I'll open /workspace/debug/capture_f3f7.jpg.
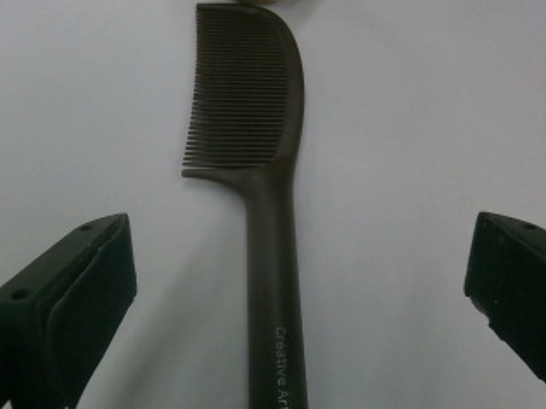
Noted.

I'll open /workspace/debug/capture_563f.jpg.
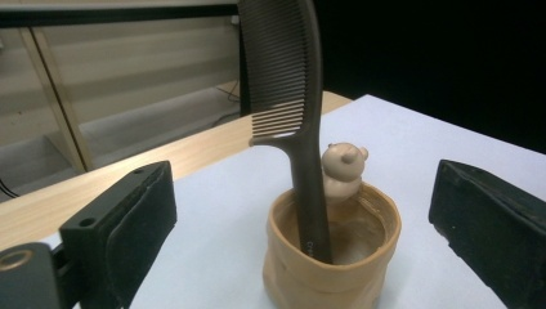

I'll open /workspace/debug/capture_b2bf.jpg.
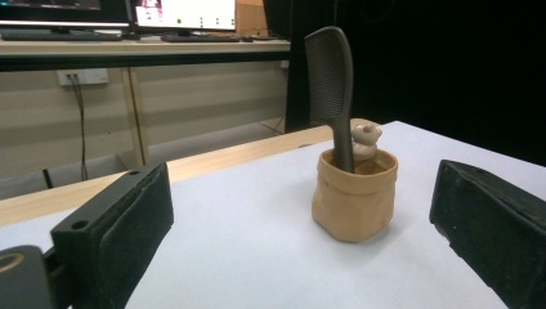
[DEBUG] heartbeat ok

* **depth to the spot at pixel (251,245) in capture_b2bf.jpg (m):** 0.27
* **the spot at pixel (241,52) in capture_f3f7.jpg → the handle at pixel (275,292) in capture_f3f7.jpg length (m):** 0.12
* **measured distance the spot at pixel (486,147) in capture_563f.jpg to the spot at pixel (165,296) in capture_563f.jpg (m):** 0.44
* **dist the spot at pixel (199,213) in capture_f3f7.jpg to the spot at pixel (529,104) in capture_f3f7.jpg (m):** 0.20
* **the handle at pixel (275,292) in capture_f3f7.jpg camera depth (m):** 0.13
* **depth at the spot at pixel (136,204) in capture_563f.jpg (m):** 0.07
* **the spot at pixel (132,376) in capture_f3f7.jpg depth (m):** 0.13
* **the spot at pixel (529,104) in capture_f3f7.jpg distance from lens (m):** 0.22
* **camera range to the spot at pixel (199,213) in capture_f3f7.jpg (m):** 0.15
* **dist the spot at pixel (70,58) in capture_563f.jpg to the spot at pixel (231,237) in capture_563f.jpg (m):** 1.22
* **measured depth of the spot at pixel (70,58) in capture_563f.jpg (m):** 1.08
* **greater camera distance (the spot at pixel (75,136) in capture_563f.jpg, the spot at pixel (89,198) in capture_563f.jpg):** spot at pixel (75,136) in capture_563f.jpg
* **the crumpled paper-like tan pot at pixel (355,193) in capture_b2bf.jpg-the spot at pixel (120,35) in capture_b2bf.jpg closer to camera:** crumpled paper-like tan pot at pixel (355,193) in capture_b2bf.jpg
